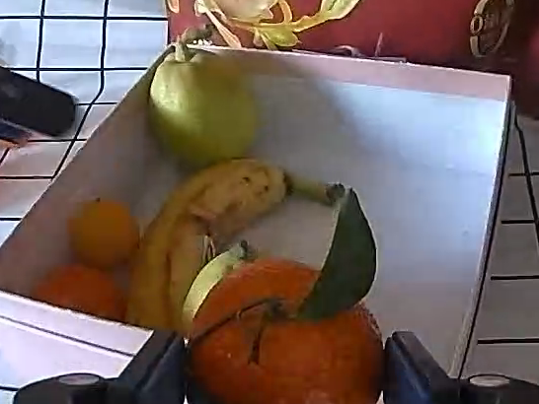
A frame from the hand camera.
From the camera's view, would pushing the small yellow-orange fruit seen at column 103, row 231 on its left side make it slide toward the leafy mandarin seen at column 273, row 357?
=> yes
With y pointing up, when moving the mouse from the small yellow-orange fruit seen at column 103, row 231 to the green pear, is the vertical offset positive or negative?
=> positive
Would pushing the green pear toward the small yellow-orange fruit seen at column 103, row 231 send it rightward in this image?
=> no
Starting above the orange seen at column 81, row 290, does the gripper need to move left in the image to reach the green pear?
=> no
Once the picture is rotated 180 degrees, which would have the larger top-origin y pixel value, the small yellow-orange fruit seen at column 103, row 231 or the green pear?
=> the green pear
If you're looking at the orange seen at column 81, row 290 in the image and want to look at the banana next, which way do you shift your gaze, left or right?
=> right
